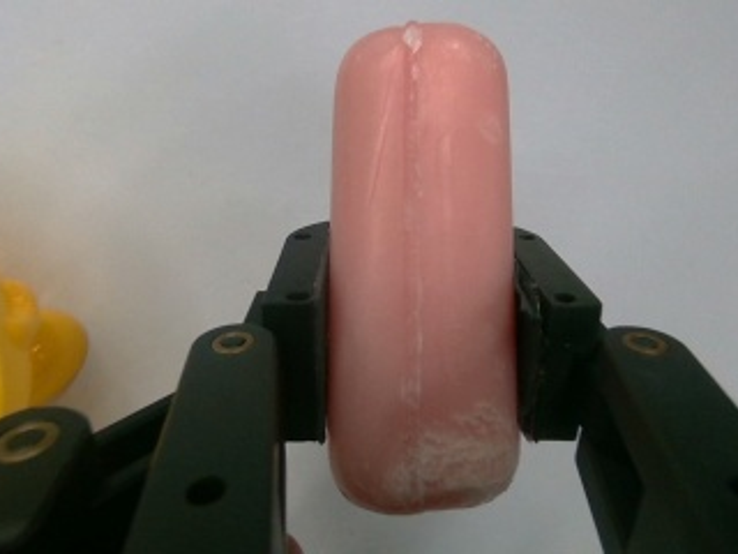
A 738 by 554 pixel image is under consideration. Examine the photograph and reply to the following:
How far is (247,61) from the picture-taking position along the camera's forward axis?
19.8 centimetres

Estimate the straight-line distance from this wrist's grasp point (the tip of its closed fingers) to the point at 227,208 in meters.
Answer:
0.098

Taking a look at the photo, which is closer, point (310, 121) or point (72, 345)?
point (72, 345)

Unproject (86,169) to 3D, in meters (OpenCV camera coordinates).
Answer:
(-0.104, -0.039, 0.185)

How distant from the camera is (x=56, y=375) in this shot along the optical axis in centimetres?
16.2

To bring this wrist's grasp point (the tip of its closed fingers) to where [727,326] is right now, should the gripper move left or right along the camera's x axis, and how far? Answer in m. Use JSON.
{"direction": "right", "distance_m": 0.127}

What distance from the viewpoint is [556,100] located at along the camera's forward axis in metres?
0.200

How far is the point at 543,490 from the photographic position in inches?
6.54

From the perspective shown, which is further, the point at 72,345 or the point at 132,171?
the point at 132,171

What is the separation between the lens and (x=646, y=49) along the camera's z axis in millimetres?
207

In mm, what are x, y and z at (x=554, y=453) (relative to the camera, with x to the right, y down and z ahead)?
(63, 60, 169)

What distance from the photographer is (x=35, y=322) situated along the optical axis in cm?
13.3

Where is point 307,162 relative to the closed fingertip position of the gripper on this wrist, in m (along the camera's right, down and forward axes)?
(-0.030, -0.038, 0.082)

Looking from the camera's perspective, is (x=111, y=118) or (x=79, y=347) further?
(x=111, y=118)

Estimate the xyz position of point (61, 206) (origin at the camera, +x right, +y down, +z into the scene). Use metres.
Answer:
(-0.111, -0.025, 0.181)

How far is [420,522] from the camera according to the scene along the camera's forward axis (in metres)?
0.163

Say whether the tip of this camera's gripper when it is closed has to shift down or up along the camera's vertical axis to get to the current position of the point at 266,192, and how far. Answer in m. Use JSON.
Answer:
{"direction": "up", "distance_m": 0.027}

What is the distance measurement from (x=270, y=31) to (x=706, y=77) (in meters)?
0.182

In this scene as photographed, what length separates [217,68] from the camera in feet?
0.647

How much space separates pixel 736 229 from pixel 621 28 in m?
0.095

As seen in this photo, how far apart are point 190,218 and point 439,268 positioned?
13.8cm

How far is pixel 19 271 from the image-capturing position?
6.89 inches

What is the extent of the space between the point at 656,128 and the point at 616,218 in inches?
1.73

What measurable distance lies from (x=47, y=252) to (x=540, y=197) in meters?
0.181

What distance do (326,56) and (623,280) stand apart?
144 millimetres
